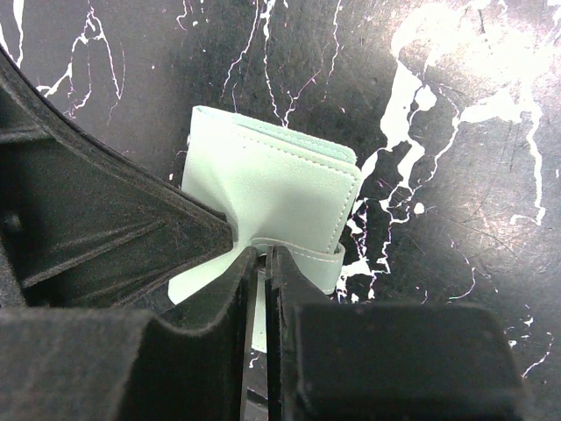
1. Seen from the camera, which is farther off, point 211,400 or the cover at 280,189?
the cover at 280,189
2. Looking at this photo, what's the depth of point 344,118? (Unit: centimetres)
around 14.0 cm
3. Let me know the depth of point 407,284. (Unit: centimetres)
around 15.5 cm
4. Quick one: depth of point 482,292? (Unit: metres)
around 0.145 m
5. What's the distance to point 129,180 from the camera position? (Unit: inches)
around 4.3 in
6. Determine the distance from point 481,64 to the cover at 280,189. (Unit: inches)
around 3.3 in
